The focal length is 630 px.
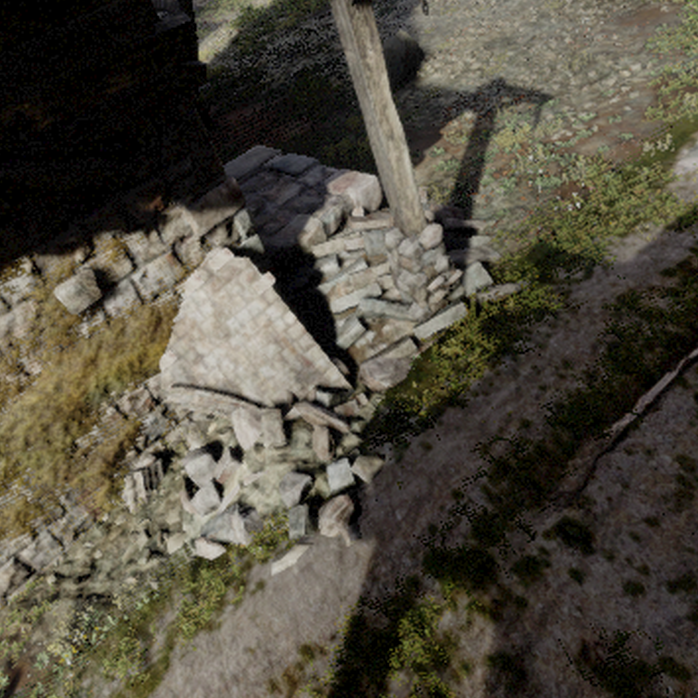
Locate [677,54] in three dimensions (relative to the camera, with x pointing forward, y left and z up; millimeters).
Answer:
(10141, -5523, 4998)

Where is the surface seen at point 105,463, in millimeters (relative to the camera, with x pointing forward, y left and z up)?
(7633, 2893, -1307)

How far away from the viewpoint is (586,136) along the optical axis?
948cm

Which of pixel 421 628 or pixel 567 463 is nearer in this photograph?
pixel 421 628

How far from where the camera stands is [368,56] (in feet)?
19.7

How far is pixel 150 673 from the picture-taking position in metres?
6.10

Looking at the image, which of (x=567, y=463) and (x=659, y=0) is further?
(x=659, y=0)

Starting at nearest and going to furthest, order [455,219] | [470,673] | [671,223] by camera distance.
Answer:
[470,673] < [671,223] < [455,219]

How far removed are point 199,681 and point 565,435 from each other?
13.2 feet

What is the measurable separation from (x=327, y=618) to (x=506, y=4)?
1431 centimetres

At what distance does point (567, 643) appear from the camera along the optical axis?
5.02 meters

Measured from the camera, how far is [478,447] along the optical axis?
646 centimetres

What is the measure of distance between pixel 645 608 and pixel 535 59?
1040 centimetres

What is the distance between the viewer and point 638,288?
708cm

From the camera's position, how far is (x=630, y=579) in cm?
515

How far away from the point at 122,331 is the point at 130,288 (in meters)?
0.51

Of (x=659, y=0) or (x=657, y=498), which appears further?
(x=659, y=0)

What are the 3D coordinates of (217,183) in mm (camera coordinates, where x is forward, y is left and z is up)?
(7162, 1531, 1946)

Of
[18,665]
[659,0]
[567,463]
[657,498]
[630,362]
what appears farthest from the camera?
[659,0]

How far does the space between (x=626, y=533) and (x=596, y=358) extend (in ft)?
6.37

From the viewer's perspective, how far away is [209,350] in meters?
7.56

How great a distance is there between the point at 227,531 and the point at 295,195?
516 cm

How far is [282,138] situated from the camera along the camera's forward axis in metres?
14.0
